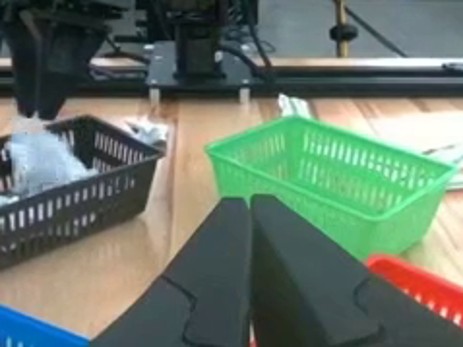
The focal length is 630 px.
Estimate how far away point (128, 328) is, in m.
0.062
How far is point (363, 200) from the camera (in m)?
0.505
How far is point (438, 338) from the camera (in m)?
0.060
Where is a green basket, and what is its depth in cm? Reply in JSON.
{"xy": [363, 187], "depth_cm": 50.5}
